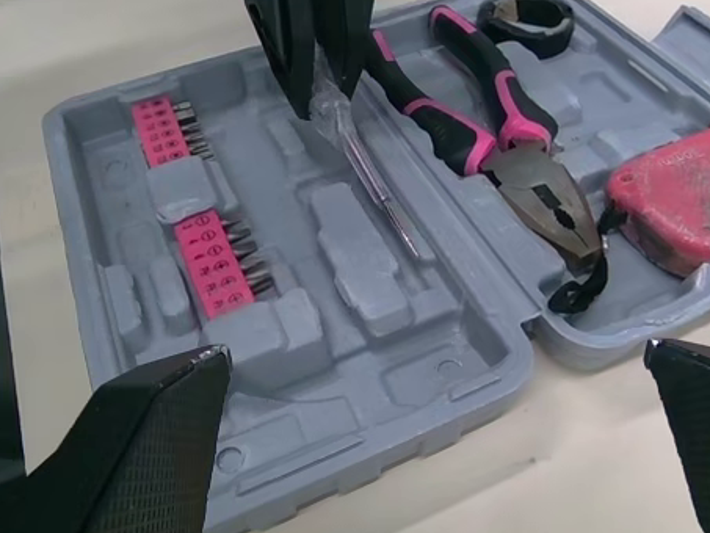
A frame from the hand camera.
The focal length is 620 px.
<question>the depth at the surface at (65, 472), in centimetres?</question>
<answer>6.3</answer>
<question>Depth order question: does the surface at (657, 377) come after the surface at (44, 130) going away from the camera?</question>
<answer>no</answer>
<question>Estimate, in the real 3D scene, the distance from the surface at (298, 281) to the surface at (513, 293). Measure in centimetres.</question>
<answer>7.3</answer>
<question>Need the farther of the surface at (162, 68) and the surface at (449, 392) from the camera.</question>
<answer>surface at (162, 68)</answer>
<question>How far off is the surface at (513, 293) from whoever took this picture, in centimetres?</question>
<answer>19.8</answer>
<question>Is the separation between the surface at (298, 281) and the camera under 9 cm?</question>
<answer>no</answer>
